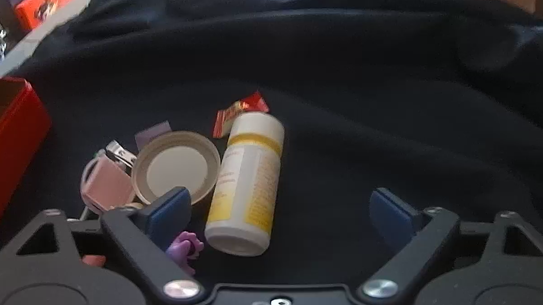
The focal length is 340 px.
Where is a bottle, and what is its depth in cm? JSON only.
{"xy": [247, 185], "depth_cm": 22.1}
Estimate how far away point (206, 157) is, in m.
0.27
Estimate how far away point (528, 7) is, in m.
0.73
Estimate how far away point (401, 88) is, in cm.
32.8
